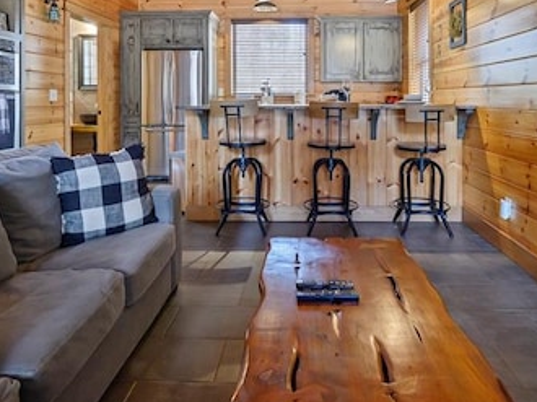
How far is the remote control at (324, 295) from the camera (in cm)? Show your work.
Edge pixels: (296, 296), (359, 296)
True size parallel to the image plane ≈ 21.9 cm
Size in the image = 359 − 296 = 63 px
Focal length ≈ 470 px
Distance = focal length × true size ÷ size in the image = 470 × 21.9 ÷ 63 = 163.4 cm
